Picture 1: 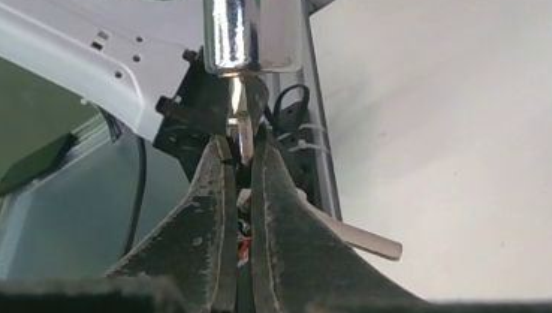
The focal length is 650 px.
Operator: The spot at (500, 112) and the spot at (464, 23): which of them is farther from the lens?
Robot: The spot at (464, 23)
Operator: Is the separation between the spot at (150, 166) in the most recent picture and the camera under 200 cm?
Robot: Yes
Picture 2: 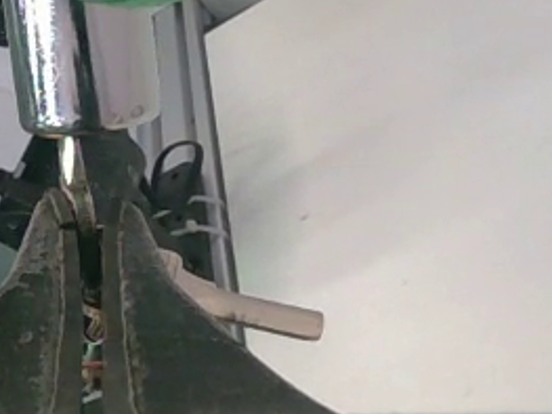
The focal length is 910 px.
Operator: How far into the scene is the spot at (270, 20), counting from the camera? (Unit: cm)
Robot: Approx. 69.2 cm
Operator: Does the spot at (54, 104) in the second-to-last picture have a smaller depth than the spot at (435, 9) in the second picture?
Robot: No
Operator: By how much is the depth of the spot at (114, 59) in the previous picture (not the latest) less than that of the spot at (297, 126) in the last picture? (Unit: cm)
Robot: 14.7 cm
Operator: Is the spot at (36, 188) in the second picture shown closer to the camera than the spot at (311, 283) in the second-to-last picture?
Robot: No
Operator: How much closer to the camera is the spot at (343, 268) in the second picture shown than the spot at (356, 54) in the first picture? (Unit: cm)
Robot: 11.4 cm
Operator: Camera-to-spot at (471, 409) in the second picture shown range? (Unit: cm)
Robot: Approx. 43.4 cm
